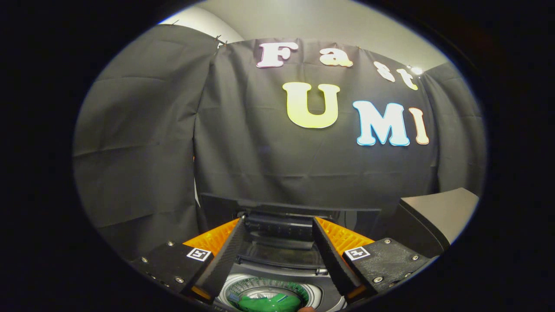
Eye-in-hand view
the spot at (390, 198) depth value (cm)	64.7
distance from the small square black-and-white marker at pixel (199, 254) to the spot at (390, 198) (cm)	94.5
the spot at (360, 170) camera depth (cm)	68.9
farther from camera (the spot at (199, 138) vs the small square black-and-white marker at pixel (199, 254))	spot at (199, 138)
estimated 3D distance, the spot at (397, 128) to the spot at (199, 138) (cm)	111.5
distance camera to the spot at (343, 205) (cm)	70.4
